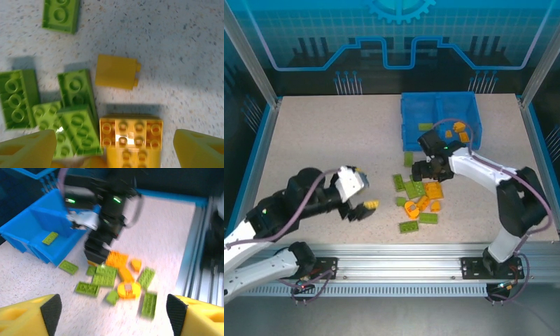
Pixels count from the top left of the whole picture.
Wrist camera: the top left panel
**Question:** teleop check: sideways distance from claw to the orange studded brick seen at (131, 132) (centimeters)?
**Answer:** right by 1.7 centimetres

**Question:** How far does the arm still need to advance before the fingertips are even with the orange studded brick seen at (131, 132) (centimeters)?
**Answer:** 3.4 centimetres

